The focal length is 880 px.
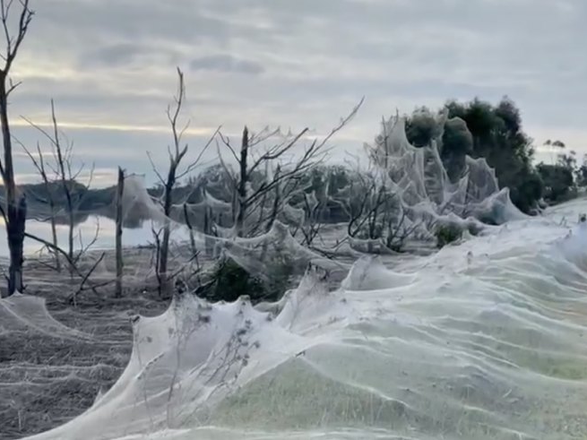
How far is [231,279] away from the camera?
11085 millimetres

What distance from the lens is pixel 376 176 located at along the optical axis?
20.9 meters

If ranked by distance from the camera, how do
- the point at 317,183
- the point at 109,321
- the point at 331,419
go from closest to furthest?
the point at 331,419
the point at 109,321
the point at 317,183

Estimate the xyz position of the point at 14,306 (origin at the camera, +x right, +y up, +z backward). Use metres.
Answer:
(-2.69, -0.84, -8.41)

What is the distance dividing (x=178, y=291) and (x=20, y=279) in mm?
4729

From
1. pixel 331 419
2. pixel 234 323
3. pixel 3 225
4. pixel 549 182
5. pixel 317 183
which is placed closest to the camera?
pixel 331 419

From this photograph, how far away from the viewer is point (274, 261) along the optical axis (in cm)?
1148

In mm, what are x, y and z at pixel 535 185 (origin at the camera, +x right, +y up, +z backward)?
(10178, 1470, -36946)

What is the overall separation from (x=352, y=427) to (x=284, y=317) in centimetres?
249

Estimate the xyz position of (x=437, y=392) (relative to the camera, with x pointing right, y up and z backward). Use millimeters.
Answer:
(845, -1013, -5136)

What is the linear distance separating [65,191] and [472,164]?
54.4 feet

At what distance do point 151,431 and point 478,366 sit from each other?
7.76ft

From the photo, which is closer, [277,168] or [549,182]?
[277,168]

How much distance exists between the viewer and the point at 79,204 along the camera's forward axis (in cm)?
1443

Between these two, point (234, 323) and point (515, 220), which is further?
point (515, 220)

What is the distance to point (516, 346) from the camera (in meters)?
6.96

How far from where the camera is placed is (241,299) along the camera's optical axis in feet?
18.6

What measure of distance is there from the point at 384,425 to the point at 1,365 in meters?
3.82

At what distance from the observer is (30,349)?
7705mm

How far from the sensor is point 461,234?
19.1 metres

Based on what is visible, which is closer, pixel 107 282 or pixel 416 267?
pixel 107 282

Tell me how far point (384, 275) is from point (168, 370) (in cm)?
548

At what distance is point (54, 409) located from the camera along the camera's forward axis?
6007 mm
